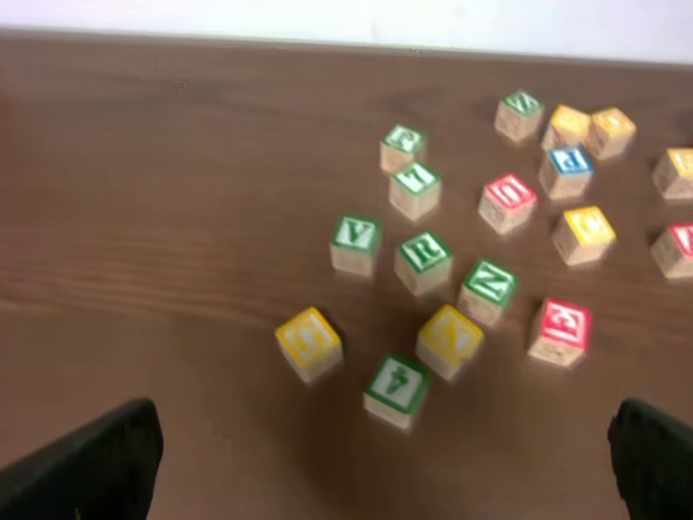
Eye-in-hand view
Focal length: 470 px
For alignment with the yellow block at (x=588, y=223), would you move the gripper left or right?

Right.

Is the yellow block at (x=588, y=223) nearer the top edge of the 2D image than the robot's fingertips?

Yes.

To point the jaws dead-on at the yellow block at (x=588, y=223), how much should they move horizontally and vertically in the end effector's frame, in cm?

Right 15.4 centimetres, down 5.6 centimetres.

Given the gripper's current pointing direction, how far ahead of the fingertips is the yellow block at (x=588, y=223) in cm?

25.4 centimetres.

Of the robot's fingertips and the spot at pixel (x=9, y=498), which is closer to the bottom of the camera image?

The spot at pixel (x=9, y=498).

